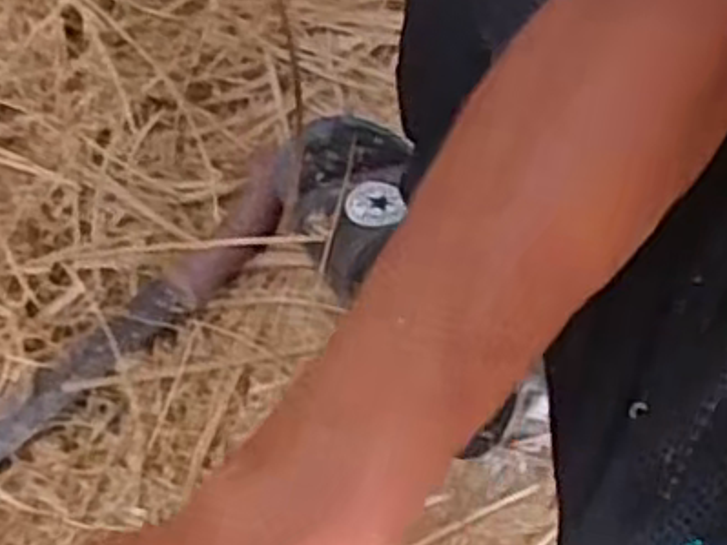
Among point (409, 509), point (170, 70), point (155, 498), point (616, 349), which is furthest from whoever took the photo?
point (170, 70)

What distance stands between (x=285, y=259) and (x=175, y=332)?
9.4 centimetres

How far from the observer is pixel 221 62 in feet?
2.770

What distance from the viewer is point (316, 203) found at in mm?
766

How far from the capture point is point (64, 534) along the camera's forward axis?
705mm

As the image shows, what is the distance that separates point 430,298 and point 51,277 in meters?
0.510

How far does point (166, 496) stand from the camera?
28.50 inches

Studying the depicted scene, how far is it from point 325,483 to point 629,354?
18.2 centimetres

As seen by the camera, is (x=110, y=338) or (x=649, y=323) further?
(x=110, y=338)

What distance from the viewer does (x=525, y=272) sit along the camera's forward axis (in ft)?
1.039

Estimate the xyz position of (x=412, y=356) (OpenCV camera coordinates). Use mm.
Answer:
(13, 23, 304)

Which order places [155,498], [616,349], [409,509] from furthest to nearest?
[155,498] → [616,349] → [409,509]

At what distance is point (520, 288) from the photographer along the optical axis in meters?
0.315

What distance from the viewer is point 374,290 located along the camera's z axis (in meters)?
0.305

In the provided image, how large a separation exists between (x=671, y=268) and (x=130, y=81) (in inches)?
18.29

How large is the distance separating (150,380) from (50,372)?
0.212 feet

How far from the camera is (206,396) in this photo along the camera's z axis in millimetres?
763

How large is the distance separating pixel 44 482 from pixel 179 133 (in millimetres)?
261

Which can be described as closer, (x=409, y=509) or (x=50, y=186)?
(x=409, y=509)

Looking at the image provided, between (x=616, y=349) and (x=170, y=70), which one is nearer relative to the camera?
(x=616, y=349)

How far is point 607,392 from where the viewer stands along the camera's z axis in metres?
0.428

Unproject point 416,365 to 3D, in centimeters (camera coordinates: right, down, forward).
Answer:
(1.4, 2.5, 30.4)

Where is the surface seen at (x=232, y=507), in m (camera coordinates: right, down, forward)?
(-0.033, 0.060, 0.286)
